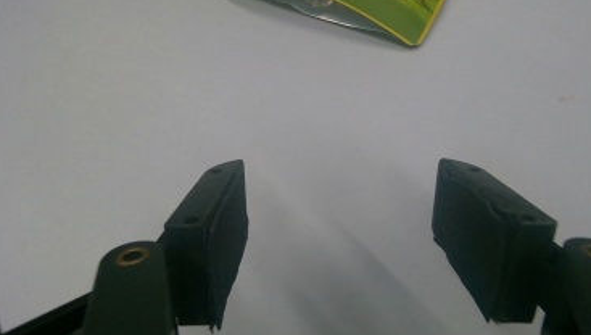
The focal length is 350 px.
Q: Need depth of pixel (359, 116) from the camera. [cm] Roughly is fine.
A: About 17 cm.
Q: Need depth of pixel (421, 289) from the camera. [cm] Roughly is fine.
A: About 12 cm.
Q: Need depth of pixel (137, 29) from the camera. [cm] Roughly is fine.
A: About 21 cm.
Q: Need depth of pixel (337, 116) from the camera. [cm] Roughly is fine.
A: About 17 cm.
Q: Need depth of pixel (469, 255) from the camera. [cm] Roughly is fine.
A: About 8 cm.
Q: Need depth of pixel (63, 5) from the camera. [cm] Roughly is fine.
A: About 22 cm.
